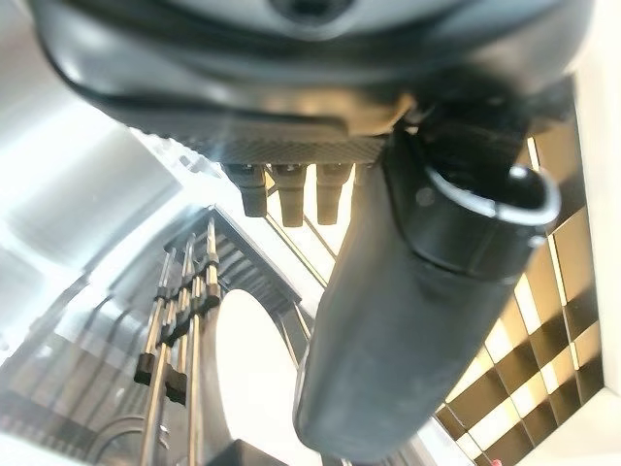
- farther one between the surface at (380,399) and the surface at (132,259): surface at (132,259)
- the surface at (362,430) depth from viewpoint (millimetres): 82
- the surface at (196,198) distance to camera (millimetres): 384
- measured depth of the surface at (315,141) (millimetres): 63
